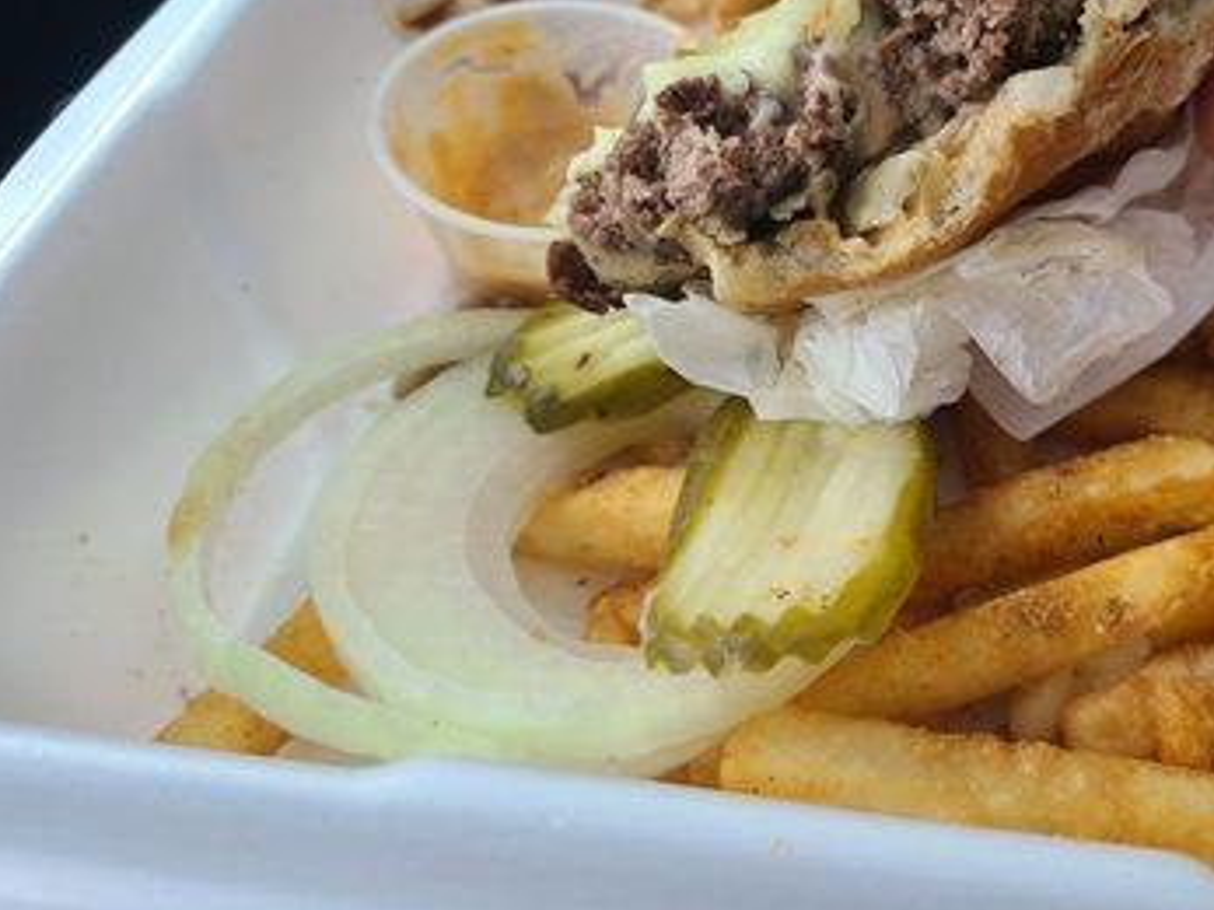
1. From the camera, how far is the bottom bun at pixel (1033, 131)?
~30.4 cm.
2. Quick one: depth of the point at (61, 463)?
~34.7 cm.
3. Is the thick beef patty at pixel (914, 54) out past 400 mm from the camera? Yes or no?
No.
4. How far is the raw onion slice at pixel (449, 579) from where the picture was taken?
~33.1 cm.
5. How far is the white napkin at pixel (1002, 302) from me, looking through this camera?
~33.2 cm.
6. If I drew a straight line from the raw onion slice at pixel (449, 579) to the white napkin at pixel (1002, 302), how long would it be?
~8.1 cm.
